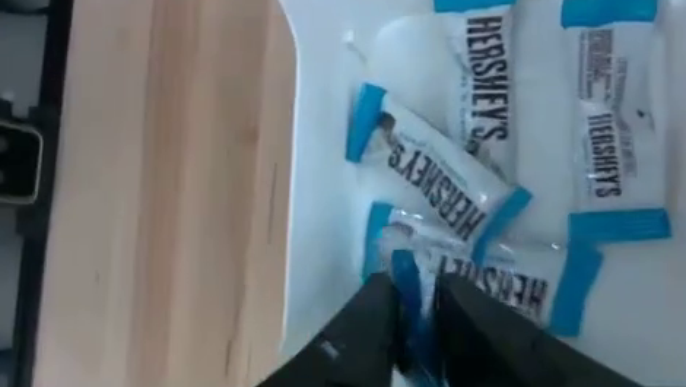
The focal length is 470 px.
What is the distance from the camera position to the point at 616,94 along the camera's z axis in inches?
6.50

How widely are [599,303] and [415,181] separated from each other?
3.26 inches

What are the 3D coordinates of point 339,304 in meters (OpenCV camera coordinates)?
(-0.001, 0.047, 0.198)

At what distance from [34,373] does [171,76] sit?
7.45 inches

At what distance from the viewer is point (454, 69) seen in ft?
0.628

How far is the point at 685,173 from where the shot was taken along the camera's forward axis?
0.550 feet

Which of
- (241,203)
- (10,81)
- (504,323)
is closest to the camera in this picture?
(504,323)

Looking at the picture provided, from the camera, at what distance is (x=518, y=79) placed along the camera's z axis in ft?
0.605

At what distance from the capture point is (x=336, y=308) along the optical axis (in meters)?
0.196

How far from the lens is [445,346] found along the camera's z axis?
0.095 m

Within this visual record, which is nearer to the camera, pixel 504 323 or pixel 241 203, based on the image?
pixel 504 323

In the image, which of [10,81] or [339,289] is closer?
[339,289]

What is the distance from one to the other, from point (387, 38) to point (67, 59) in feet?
0.683

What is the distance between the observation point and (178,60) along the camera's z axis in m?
0.270

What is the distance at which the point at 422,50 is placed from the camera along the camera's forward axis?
0.206m

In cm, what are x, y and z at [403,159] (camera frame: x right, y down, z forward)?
(2.5, -1.3, 19.1)

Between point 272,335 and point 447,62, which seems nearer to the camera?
point 447,62

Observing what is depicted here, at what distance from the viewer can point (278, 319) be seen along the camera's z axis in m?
0.227

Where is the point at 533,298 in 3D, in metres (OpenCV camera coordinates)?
(0.071, 0.039, 0.169)

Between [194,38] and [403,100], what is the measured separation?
12.9 centimetres

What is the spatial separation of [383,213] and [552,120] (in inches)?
3.02

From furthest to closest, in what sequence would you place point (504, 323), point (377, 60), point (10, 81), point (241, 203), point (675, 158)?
point (10, 81) → point (241, 203) → point (377, 60) → point (675, 158) → point (504, 323)

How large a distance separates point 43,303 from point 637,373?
0.309 metres
